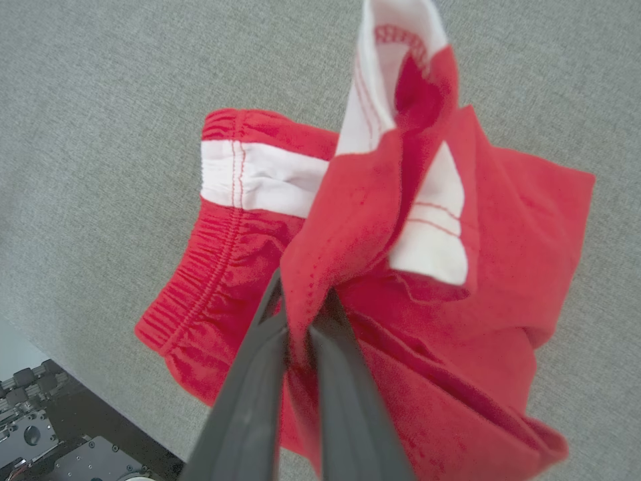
I need to know which is nearer the camera, the garment at (x=519, y=200) or pixel (x=609, y=385).
Answer:
the garment at (x=519, y=200)
I need to know which is nearer the camera, pixel (x=573, y=448) or pixel (x=177, y=21).
Answer:
pixel (x=573, y=448)
I need to know which is nearer the camera, pixel (x=557, y=279) or pixel (x=583, y=147).
Answer:
pixel (x=557, y=279)
